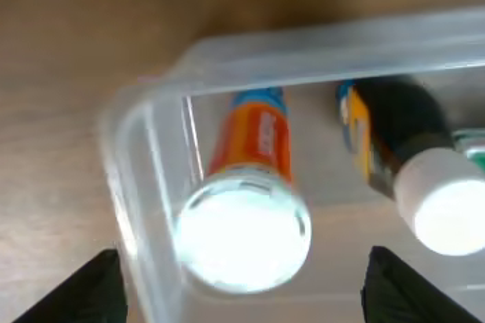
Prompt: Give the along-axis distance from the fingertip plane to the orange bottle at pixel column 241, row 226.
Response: 18 mm

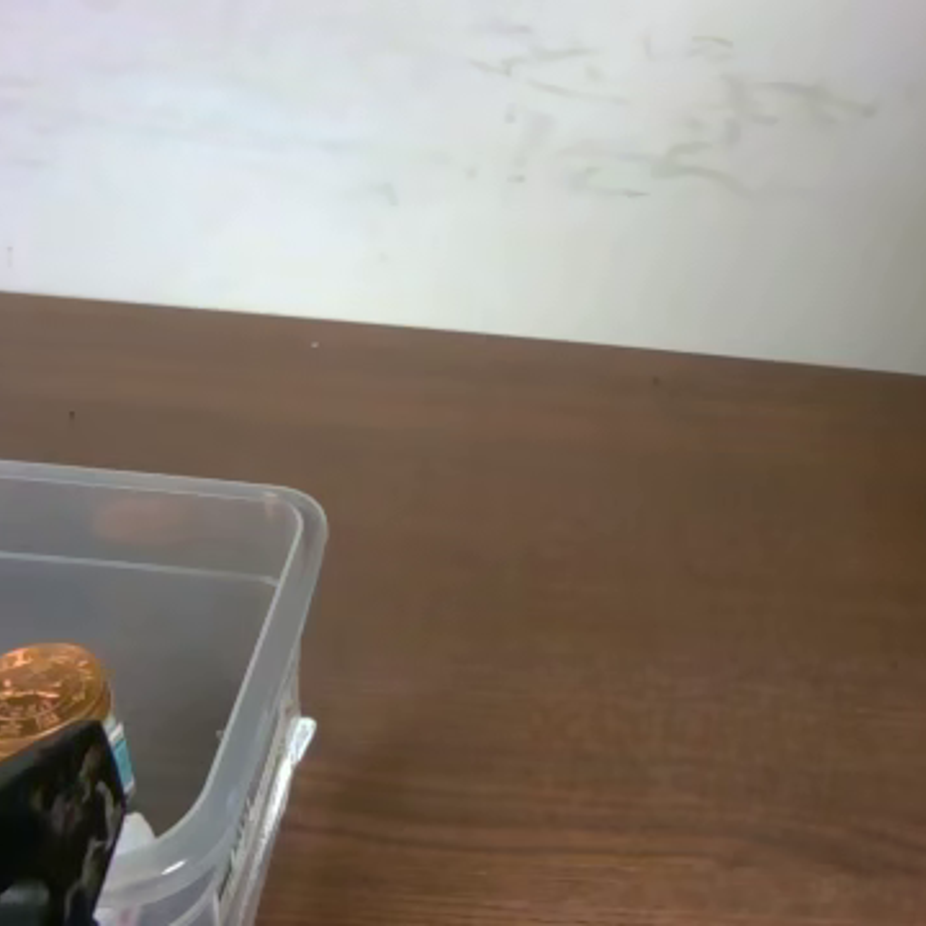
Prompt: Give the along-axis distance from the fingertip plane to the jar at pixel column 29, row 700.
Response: 112 mm

